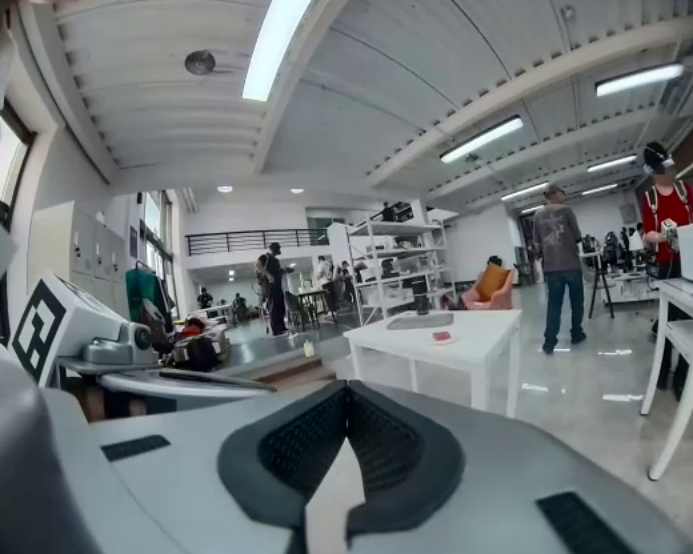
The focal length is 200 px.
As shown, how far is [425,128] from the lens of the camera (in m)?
2.246

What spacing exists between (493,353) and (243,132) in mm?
2823

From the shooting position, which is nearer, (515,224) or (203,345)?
(203,345)

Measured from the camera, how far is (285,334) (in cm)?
373.9

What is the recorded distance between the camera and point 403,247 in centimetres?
309.7

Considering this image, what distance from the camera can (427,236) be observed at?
4.188 meters

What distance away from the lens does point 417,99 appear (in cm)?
173.1

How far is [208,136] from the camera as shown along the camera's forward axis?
1749mm

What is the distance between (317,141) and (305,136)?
193mm

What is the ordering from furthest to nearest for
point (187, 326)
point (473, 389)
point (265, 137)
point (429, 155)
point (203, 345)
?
point (429, 155), point (187, 326), point (203, 345), point (265, 137), point (473, 389)

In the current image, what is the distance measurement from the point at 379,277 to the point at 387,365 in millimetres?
1167

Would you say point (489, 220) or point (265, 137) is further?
point (489, 220)

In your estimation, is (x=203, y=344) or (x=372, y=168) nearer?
(x=203, y=344)

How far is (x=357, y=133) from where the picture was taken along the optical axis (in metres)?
2.283

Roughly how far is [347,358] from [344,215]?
6.342 meters

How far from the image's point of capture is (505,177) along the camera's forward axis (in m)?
3.716

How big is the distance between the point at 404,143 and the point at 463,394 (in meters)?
3.174

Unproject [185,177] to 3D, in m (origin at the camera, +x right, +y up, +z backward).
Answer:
(-1.971, 1.228, -1.951)

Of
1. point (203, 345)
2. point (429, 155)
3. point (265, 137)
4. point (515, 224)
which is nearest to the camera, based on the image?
point (265, 137)

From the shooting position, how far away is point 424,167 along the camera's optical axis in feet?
10.896

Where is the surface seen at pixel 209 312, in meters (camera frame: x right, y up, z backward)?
(-4.509, -1.147, -5.861)

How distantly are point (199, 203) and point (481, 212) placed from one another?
10125mm

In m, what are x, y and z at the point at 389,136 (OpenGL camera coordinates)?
(0.583, 1.923, -2.397)
